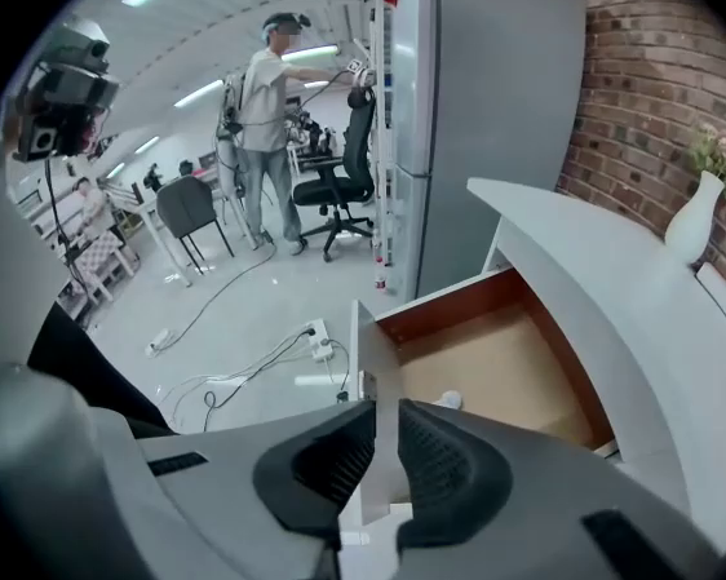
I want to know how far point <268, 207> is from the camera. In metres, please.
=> ~2.872 metres.
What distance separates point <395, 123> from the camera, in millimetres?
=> ~671 millimetres.
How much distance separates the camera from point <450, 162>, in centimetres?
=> ~50.0 centimetres.
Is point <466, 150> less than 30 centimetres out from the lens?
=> No.
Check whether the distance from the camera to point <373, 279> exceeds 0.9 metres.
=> Yes.
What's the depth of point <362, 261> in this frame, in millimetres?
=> ~1536 millimetres.
